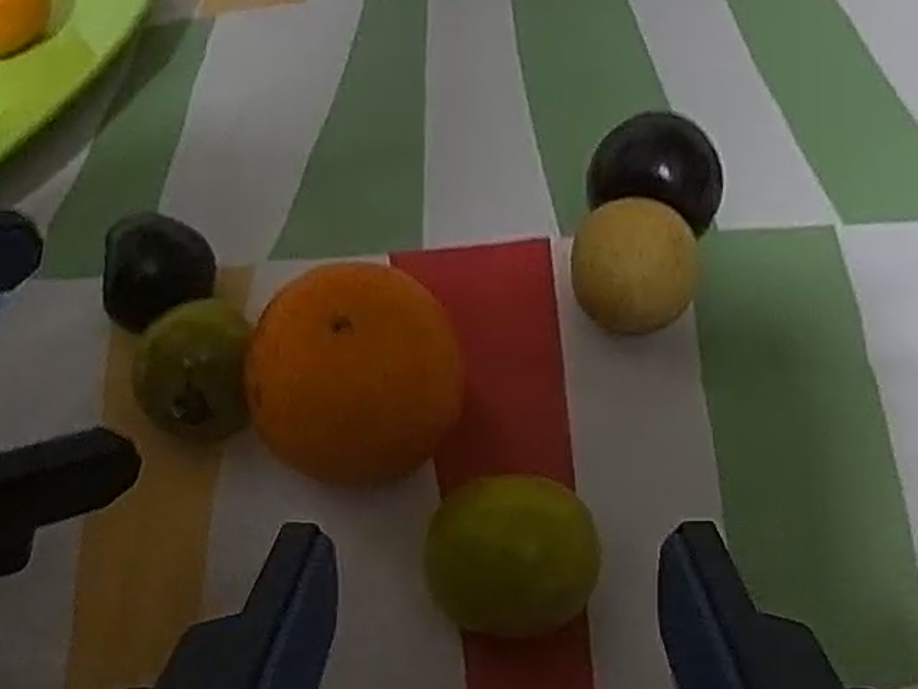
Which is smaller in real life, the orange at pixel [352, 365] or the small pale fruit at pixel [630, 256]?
small pale fruit
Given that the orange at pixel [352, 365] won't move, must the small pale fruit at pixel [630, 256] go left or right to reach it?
left
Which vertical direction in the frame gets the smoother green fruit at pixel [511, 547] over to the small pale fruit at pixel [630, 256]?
up
